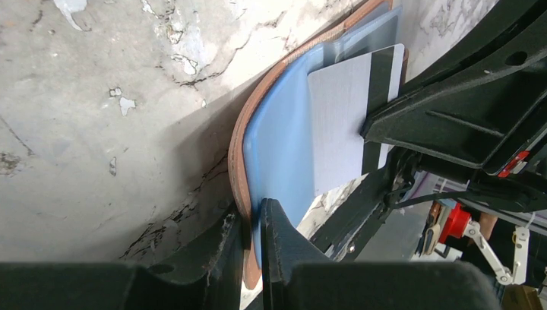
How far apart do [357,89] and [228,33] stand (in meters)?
0.09

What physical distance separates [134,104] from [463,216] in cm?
147.6

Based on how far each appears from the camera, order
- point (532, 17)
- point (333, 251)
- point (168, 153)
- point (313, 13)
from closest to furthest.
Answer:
point (168, 153)
point (313, 13)
point (532, 17)
point (333, 251)

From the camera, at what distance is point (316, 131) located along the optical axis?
0.18 metres

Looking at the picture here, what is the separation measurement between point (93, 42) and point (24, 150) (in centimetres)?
3.0

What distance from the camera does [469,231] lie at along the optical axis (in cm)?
130.5

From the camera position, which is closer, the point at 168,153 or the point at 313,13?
the point at 168,153

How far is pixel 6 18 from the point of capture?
6.5cm

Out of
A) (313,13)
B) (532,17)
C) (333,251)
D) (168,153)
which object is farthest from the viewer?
(333,251)

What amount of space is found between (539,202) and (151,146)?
14.94 inches

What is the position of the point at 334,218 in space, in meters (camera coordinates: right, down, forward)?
(0.050, 0.052, 0.270)

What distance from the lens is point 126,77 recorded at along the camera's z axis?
0.09m

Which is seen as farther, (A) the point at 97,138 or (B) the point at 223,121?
(B) the point at 223,121

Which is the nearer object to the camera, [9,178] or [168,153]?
[9,178]

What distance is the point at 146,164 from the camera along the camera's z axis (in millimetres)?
103

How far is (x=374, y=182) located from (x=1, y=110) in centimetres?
30.2

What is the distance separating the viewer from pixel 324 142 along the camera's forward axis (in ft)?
0.60

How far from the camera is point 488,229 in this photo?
4.182 feet

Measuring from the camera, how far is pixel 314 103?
0.17 m

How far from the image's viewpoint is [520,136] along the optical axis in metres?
0.18

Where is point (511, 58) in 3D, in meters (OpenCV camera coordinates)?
(0.119, -0.048, 0.165)

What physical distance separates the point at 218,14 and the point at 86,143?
56mm

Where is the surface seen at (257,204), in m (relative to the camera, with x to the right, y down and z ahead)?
(-0.007, 0.020, 0.135)
